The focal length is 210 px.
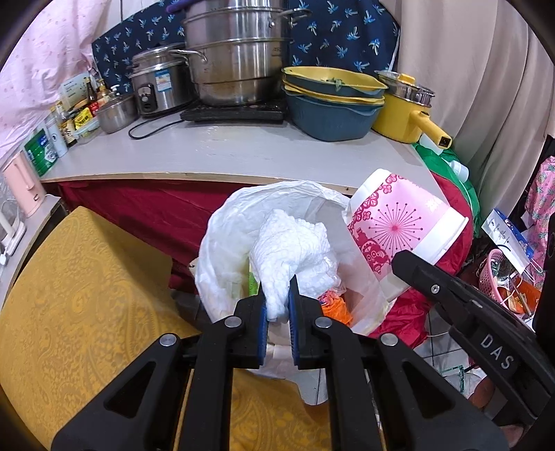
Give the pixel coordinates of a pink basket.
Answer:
(500, 274)

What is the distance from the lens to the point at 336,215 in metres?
0.329

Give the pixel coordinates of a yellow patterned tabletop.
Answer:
(76, 298)

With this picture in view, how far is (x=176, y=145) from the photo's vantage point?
0.423m

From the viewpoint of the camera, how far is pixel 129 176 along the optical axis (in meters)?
0.367

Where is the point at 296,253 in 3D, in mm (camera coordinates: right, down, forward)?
(10, 15, 115)

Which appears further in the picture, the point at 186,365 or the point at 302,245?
the point at 302,245

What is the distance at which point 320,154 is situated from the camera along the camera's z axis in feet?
1.259

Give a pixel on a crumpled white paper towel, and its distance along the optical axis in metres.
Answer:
(291, 250), 0.116 metres

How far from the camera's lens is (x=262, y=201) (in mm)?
322

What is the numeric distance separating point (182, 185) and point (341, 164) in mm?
374

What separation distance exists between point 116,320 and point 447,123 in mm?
1024

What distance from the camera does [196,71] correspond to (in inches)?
15.19

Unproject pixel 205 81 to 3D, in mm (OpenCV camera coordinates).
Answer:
(-174, -342, 403)

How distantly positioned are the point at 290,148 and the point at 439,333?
1090 mm

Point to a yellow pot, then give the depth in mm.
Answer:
(406, 111), 382 mm

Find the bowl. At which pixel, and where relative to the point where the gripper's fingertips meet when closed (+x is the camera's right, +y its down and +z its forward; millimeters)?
[399, 222], offset (85, -37, 2)

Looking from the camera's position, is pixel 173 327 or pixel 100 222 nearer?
pixel 173 327

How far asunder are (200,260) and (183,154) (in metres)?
0.265

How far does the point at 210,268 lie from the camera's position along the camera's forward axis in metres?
0.222

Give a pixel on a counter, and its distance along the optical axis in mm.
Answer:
(225, 153), 387 mm

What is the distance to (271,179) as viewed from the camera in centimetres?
33.4
